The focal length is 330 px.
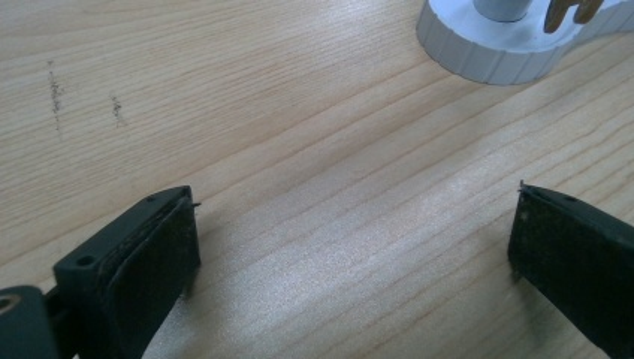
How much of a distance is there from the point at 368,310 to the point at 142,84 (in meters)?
0.116

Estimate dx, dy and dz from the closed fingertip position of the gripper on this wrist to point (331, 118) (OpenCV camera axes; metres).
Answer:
(-0.005, -0.029, 0.004)

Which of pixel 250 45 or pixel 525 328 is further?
pixel 250 45

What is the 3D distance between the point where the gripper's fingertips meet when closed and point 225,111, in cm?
5.5

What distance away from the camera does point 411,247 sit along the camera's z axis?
0.316ft

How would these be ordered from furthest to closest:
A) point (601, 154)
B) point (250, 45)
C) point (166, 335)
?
point (250, 45) → point (601, 154) → point (166, 335)

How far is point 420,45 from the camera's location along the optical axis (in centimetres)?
13.4

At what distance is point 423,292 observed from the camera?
91 mm

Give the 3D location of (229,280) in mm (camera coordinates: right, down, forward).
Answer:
(-25, 29, 93)

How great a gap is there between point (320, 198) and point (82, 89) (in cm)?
10.3

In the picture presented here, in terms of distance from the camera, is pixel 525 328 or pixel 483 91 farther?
pixel 483 91

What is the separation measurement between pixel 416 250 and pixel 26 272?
0.376 feet

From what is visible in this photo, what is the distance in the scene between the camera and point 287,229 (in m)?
0.099

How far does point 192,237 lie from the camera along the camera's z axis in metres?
0.082

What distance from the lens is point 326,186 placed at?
106 millimetres

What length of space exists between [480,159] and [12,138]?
6.48 inches

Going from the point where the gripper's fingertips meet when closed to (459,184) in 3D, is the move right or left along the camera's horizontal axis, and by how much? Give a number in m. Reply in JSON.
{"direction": "right", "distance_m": 0.037}

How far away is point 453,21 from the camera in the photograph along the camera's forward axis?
0.119 meters

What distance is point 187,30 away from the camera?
139 mm

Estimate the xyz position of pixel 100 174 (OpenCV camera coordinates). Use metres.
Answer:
(-0.073, -0.002, 0.108)

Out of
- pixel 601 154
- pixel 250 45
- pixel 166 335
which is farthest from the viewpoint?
pixel 250 45

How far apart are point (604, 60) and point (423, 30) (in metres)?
0.073

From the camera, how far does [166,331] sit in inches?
3.40

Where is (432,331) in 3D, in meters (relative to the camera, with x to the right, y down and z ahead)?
(0.031, 0.040, 0.086)

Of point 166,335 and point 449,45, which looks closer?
point 166,335

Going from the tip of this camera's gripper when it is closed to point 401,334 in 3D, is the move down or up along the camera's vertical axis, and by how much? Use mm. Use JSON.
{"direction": "down", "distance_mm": 34}

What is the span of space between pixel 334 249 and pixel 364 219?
0.013 meters
